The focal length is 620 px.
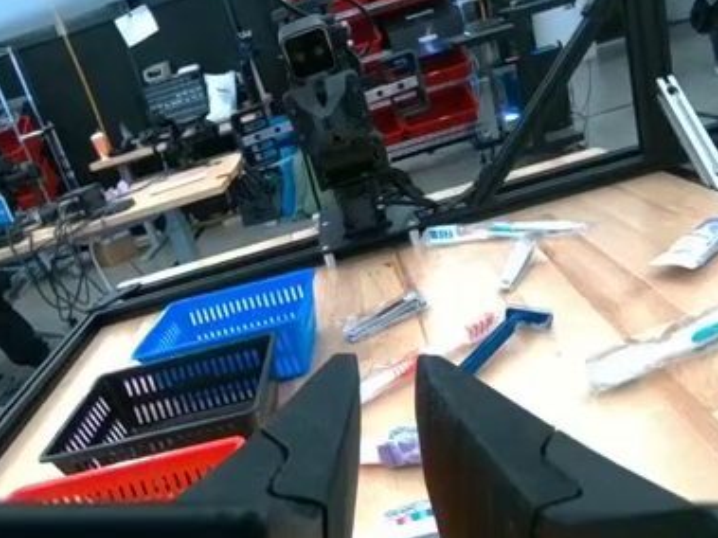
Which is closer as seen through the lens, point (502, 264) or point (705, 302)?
point (705, 302)

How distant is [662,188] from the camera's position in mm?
698

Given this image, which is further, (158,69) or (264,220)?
(158,69)

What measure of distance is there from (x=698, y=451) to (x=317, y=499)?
1.083 ft

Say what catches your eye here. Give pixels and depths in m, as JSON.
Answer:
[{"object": "desk", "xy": [84, 230], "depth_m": 2.138}]

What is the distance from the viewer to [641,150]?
75.8 centimetres

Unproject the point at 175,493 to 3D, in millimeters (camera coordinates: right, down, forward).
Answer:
(-105, 128, 342)

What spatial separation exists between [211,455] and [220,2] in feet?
14.582

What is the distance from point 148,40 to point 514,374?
14.354 ft

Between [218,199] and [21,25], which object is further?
[21,25]

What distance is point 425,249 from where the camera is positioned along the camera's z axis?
2.366 feet

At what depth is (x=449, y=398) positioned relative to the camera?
0.086m

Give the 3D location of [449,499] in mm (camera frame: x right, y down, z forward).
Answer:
(12, 31, 84)

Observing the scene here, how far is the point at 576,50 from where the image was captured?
2.293ft

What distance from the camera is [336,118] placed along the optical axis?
57.3cm

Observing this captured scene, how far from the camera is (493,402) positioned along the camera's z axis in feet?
0.275

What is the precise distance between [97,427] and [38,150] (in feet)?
13.342

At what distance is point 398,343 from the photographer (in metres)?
0.524
